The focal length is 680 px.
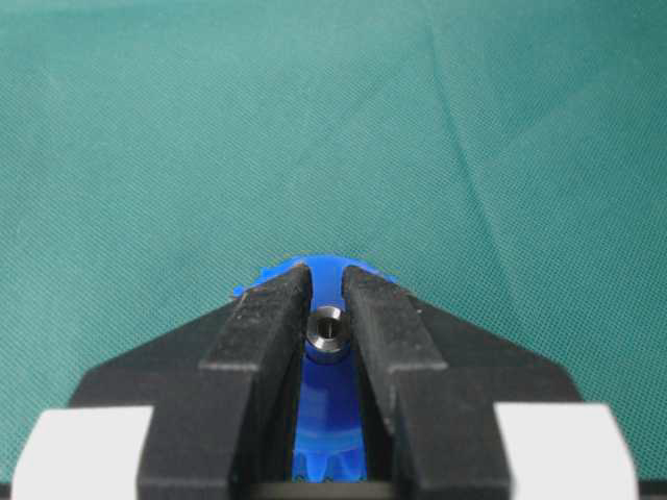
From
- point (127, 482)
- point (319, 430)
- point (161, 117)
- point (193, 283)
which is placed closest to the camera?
point (127, 482)

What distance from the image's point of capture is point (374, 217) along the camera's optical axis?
0.241m

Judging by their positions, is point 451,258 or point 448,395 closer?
point 448,395

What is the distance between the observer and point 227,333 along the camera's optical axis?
99 mm

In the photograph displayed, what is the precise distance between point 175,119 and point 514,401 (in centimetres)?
20.7

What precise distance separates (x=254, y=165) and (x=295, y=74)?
0.153 ft

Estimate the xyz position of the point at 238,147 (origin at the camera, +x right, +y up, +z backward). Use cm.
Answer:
(-3.4, 4.2, -25.1)

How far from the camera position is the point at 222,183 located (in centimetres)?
24.4

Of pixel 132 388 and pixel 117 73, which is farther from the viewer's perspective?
pixel 117 73

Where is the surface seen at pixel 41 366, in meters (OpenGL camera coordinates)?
(-0.088, -0.033, -0.208)

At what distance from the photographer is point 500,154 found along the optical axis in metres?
0.258

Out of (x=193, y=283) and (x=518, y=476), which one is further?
(x=193, y=283)

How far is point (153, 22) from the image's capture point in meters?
0.277

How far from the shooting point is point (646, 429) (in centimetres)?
21.2

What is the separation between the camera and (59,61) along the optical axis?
0.264 m

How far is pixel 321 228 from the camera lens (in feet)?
0.779

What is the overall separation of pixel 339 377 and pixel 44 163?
0.141 meters

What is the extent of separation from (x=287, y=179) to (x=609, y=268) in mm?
119

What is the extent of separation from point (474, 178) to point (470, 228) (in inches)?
0.87

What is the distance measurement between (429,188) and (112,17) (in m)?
0.148

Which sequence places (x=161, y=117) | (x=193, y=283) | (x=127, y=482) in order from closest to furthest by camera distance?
(x=127, y=482) → (x=193, y=283) → (x=161, y=117)

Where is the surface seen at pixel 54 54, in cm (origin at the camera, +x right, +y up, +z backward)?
(-10.8, 8.1, -26.6)

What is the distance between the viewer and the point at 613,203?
9.91 inches
